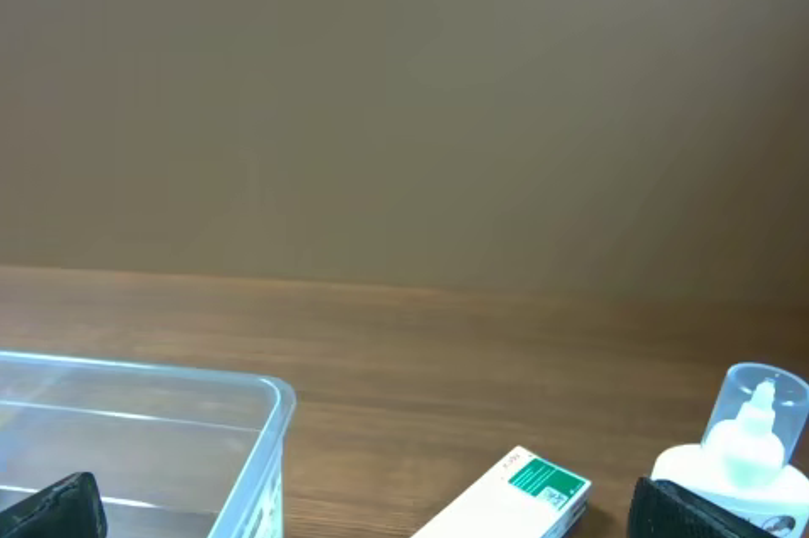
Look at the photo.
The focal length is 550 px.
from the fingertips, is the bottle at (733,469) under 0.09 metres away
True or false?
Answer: false
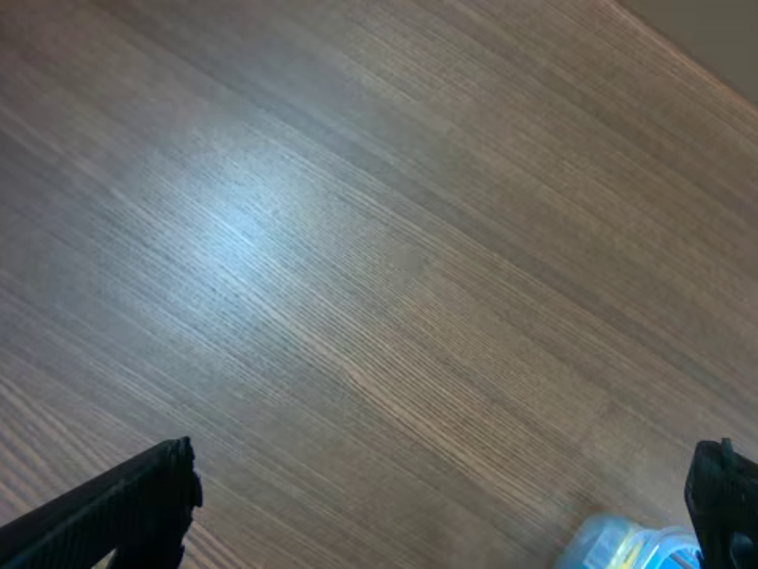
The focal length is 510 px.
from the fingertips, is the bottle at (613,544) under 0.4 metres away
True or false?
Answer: true
